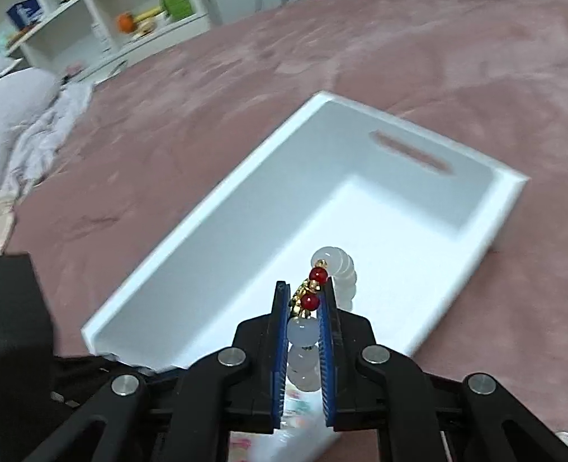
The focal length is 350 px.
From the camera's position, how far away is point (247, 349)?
8.5 cm

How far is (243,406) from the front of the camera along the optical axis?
2.63 inches

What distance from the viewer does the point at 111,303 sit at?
0.788 feet

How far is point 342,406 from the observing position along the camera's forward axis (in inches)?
2.56

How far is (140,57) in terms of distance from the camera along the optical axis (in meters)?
1.087

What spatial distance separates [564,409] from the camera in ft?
0.526

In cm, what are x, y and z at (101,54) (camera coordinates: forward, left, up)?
(113.6, 77.2, 70.4)

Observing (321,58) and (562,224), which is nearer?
(562,224)

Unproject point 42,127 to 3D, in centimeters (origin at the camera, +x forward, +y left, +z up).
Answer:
(81.3, 73.8, 29.1)

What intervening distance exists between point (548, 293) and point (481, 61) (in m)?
0.329

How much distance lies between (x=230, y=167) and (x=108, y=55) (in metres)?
1.124

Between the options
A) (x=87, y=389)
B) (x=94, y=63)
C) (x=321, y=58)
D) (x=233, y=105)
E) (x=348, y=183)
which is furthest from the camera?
(x=94, y=63)

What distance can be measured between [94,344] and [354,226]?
0.250 meters

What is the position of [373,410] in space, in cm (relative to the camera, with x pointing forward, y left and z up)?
(6.4, -1.8, -3.9)

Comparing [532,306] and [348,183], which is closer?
[532,306]

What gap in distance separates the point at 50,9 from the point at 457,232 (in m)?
1.482

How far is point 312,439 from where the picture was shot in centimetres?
15.0

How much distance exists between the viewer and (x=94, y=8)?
92.2cm

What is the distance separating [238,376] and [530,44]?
56.2cm

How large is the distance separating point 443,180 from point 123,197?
417mm

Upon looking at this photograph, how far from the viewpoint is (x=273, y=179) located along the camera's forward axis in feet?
0.913

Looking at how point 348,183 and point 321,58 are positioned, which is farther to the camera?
point 321,58

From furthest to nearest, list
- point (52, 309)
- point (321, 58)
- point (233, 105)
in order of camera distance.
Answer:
point (321, 58) > point (233, 105) > point (52, 309)
